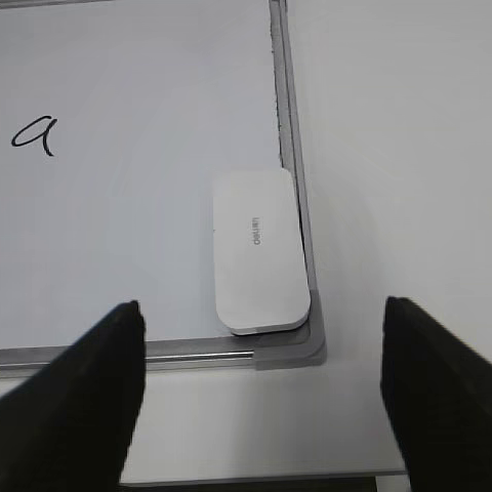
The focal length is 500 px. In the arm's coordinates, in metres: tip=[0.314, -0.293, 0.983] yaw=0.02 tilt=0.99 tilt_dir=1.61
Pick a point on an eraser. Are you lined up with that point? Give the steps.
Eraser: at (258, 252)
Spot straight below the gripper: (269, 460)
Error right in the picture: about -0.004 m
Error up in the picture: about 0.137 m
Picture right, in the arm's axes = (cos(yaw), sin(yaw)) = (cos(0.02), sin(0.02)) = (1.000, 0.020)
Picture up, in the arm's axes = (-sin(yaw), cos(yaw)) = (-0.020, 1.000)
Move = error right * picture right + error up * picture up = -0.004 * (1.000, 0.020) + 0.137 * (-0.020, 1.000) = (-0.007, 0.137) m
New position = tip + move = (0.314, -0.293) + (-0.007, 0.137) = (0.307, -0.156) m
Length of the move = sqrt((-0.007)^2 + 0.137^2) = 0.137 m
Lined up (within 0.02 m)? 0.137 >= 0.02, so no
